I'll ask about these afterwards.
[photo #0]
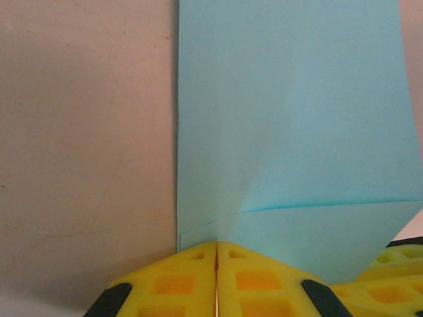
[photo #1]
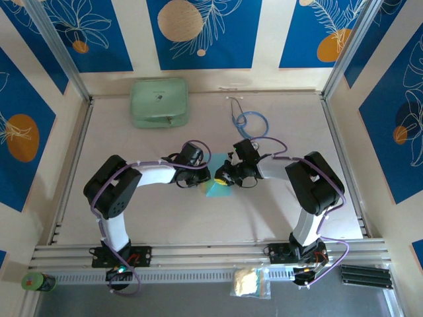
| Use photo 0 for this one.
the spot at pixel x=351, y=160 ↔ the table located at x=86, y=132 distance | 12 cm. |
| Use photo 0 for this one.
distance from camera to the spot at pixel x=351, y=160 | 13 cm. |
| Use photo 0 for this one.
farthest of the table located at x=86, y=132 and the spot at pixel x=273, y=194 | The spot at pixel x=273, y=194. |
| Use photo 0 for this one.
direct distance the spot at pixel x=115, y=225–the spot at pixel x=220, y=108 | 5 cm. |
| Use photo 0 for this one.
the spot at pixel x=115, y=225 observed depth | 7 cm. |
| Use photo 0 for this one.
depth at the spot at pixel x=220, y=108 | 8 cm. |
